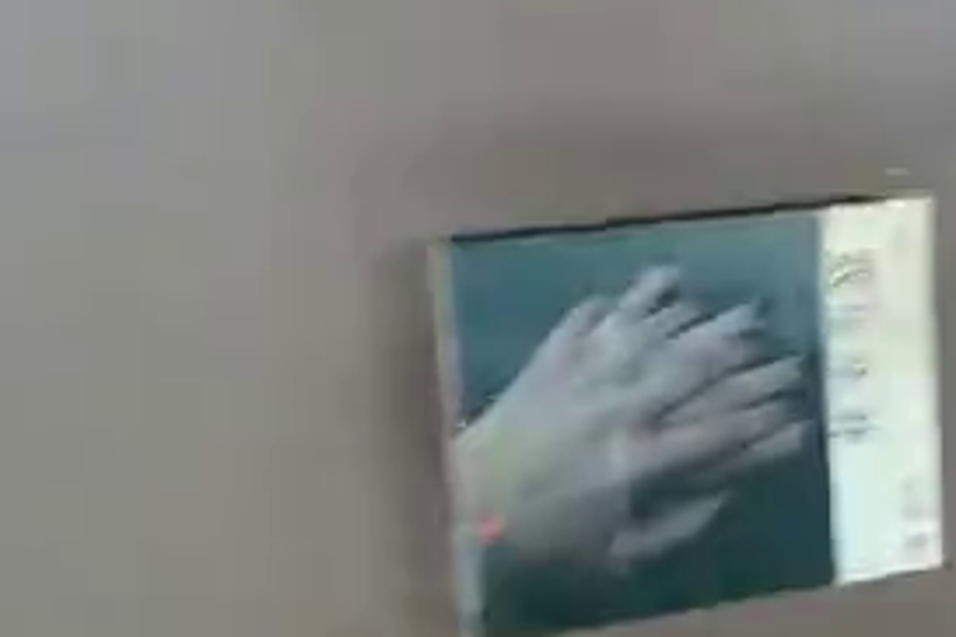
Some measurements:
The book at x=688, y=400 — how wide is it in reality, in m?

0.213

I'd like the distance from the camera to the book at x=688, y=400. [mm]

556

